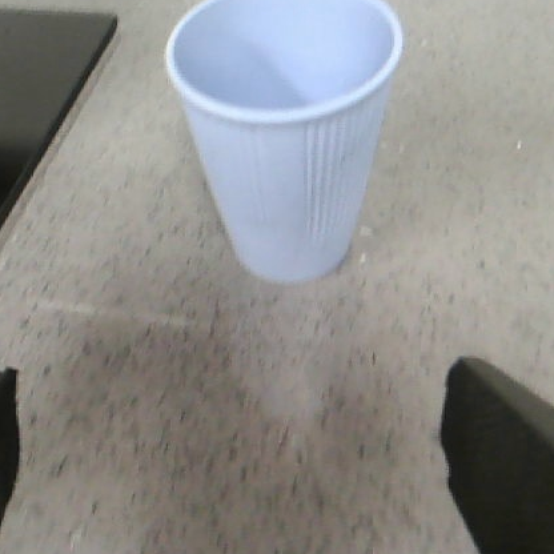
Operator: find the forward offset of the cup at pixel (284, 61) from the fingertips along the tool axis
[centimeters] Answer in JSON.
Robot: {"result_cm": 18.1}
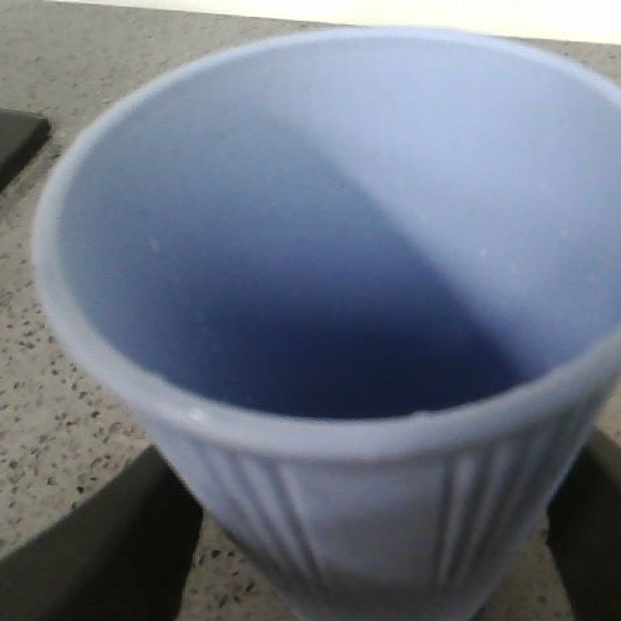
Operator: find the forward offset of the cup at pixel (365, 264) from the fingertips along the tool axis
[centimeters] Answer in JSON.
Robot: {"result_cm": 3.0}
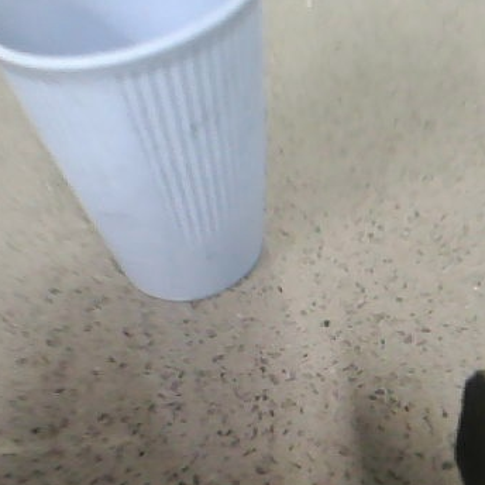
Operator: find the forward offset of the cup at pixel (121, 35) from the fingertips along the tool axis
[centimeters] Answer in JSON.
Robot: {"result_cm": 14.5}
